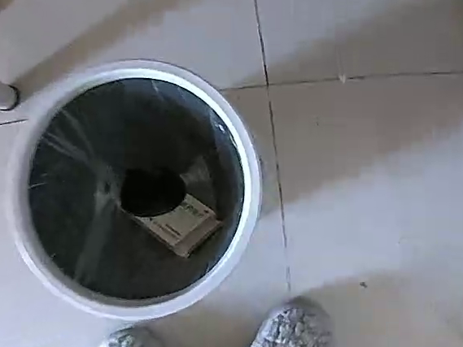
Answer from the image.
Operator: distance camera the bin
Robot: About 45.7cm
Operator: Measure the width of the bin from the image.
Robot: About 25.2cm
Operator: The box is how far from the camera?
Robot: About 62.3cm
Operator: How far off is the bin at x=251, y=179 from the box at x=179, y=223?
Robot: About 18.7cm
